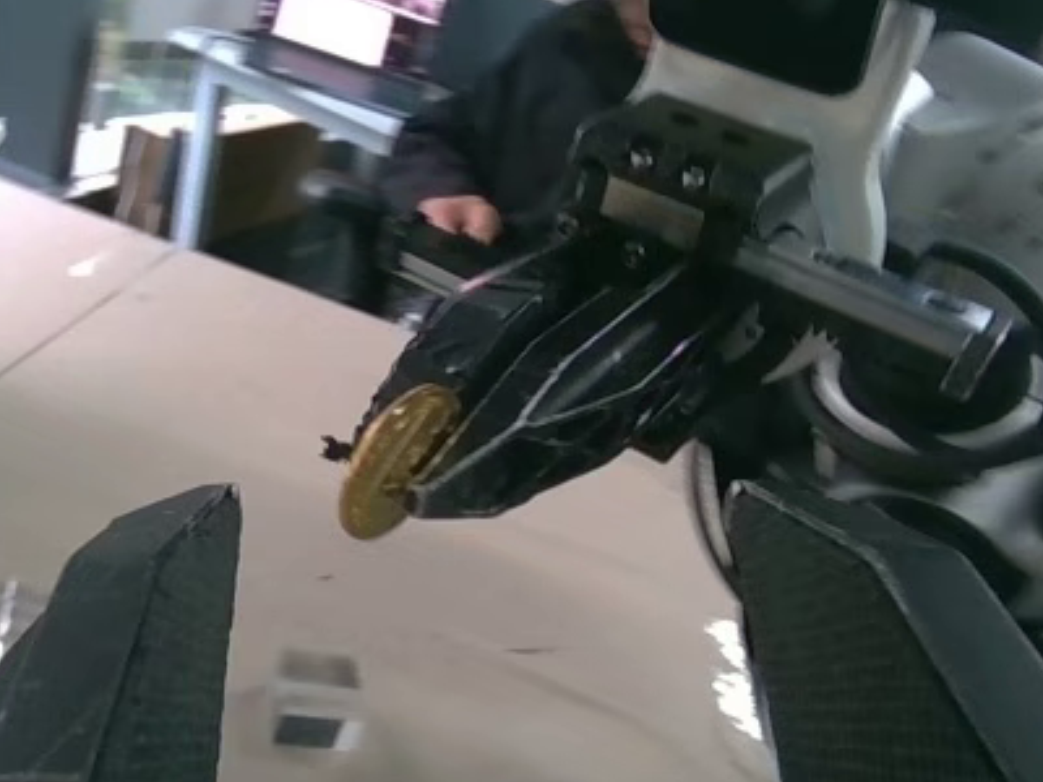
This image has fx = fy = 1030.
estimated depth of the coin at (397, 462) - 15 centimeters
